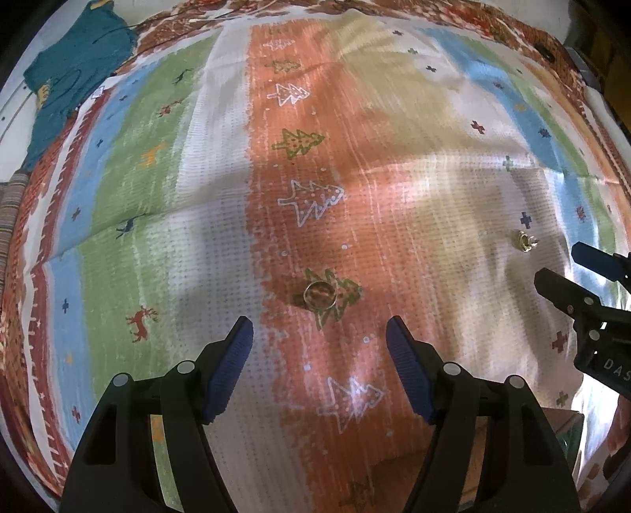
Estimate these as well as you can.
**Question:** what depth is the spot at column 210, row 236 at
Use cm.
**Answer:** It's roughly 15.2 cm from the lens.

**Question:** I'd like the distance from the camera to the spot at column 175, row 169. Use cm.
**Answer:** It's roughly 17.4 cm from the lens.

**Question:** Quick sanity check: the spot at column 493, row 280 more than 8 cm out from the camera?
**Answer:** Yes

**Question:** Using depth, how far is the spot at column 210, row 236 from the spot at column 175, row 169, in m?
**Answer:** Roughly 0.085 m.

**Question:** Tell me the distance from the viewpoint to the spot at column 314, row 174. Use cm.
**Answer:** Estimated at 16.8 cm.

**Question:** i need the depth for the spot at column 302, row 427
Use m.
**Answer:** I'd say 0.120 m.

